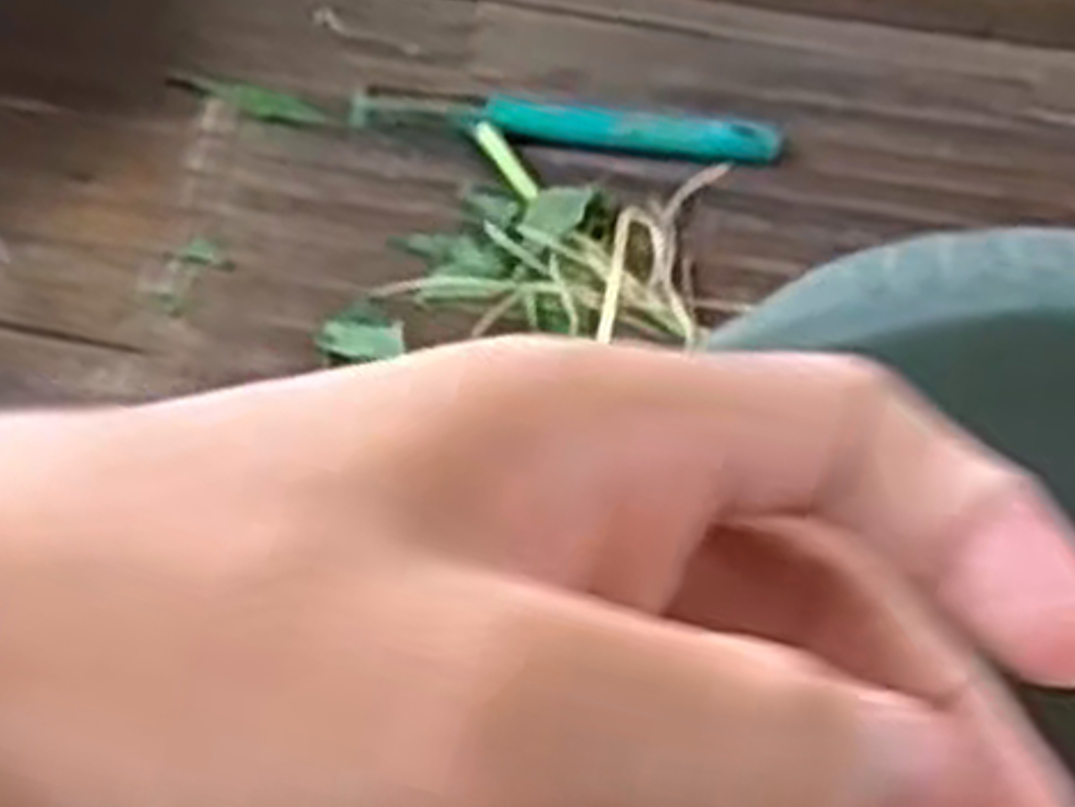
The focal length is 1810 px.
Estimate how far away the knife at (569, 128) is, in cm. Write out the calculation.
Edge pixels: (357, 102), (783, 150)
Real span across the view: about 17.5 cm
Apparent span = sqrt((783 - 357)^2 + (150 - 102)^2) = 429 px
Distance = focal length * real span / apparent span = 1810 * 17.5 / 429 = 73.8 cm
